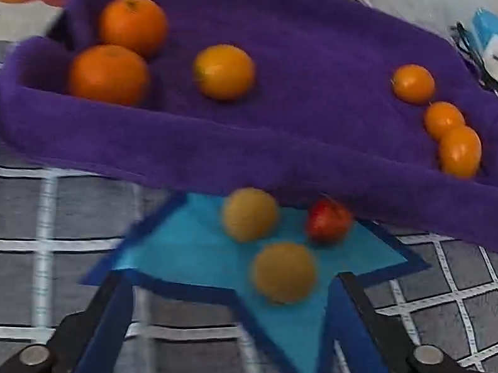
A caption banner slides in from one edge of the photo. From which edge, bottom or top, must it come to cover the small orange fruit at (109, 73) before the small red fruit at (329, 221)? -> Top
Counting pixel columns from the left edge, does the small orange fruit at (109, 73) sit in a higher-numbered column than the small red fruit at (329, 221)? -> No
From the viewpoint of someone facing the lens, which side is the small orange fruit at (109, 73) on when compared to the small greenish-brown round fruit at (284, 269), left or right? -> Right
